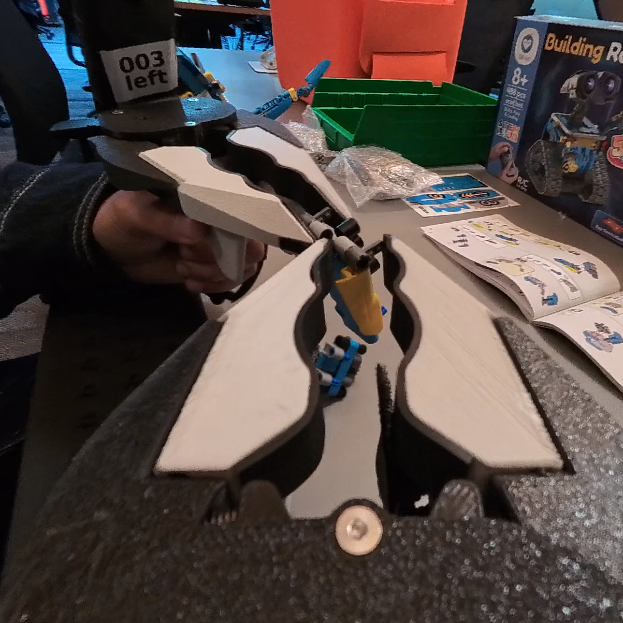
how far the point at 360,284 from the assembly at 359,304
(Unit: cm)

about 1.0 cm

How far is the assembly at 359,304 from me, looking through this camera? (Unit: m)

about 0.154 m

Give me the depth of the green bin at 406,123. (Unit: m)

about 0.561 m

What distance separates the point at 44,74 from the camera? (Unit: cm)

about 115.3 cm

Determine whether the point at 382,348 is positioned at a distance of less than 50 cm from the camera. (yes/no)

yes

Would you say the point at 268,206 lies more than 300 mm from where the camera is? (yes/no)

no

